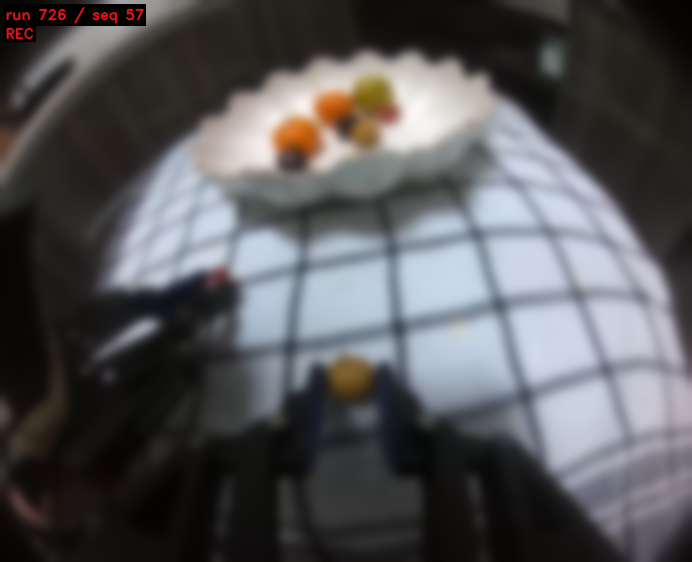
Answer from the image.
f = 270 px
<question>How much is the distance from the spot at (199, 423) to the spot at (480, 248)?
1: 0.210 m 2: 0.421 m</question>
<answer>1: 0.210 m</answer>
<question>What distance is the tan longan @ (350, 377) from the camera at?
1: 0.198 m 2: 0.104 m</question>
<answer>2: 0.104 m</answer>
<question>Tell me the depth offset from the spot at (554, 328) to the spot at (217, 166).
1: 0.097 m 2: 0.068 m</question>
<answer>2: 0.068 m</answer>
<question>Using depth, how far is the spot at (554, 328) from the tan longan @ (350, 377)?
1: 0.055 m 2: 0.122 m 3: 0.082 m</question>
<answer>2: 0.122 m</answer>
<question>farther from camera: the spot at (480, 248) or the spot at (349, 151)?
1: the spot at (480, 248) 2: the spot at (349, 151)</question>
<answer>2: the spot at (349, 151)</answer>
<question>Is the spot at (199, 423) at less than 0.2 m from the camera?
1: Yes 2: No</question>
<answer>1: Yes</answer>
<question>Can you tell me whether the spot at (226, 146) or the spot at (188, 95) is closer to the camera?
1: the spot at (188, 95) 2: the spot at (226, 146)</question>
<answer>2: the spot at (226, 146)</answer>
